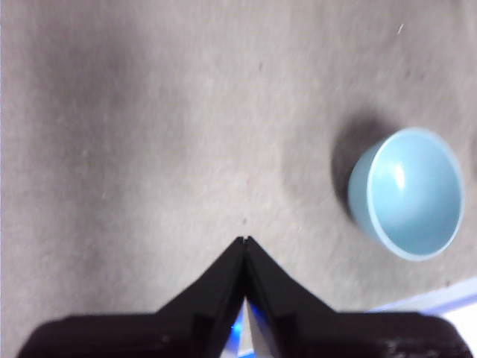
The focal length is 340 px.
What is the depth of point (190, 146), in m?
0.287
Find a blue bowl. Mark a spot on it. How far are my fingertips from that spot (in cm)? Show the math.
Where the fingertips would meet: pixel (246, 260), depth ≈ 12.3 cm
Blue bowl: pixel (406, 186), depth ≈ 36.9 cm
Ahead = object depth - fingertip depth = 36.9 - 12.3 = 24.6 cm
Right of the fingertips ≈ 17.5 cm
Down from the fingertips ≈ -2.2 cm
Straight-line distance = √(ahead² + right² + down²) = √(24.6² + 17.5² + (-2.2)²) = 30.3 cm
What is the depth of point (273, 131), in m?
0.320
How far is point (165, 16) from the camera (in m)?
0.287
